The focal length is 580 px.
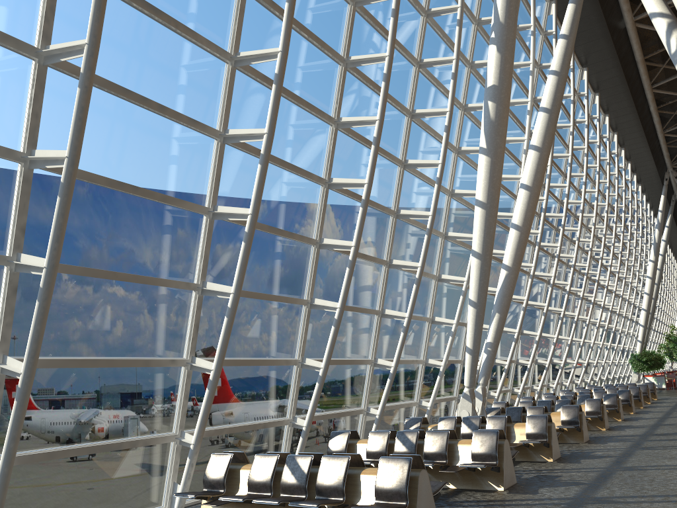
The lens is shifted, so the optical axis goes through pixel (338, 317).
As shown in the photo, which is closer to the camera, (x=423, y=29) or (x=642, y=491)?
(x=642, y=491)

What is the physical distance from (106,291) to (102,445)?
1993 mm

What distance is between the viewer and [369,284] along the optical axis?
12604 millimetres

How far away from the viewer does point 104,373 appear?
749cm

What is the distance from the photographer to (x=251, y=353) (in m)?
9.77

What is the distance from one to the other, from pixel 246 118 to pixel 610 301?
34549 mm

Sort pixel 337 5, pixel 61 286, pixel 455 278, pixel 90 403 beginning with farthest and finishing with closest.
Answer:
pixel 455 278 > pixel 337 5 > pixel 90 403 > pixel 61 286

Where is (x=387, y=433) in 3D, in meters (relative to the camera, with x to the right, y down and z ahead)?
(0.83, 1.99, 10.00)

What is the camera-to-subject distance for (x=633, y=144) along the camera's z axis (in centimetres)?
3274

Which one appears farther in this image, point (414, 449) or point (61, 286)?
point (414, 449)

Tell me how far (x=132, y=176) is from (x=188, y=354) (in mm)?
2654

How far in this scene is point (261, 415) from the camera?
1021 centimetres

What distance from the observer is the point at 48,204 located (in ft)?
21.6

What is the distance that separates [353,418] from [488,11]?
11.5 m

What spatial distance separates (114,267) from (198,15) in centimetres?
363

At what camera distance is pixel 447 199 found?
15.2 meters

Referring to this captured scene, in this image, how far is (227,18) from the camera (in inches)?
329

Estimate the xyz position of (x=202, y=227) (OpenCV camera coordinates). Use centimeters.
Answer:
(-198, -131, 851)

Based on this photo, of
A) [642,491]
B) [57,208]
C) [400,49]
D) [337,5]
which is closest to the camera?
[57,208]

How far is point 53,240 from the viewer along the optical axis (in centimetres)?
584

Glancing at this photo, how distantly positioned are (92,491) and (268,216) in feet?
16.0

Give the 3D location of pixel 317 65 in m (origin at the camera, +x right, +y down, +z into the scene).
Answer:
(-0.36, -4.39, 10.16)

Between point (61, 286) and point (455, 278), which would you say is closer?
point (61, 286)
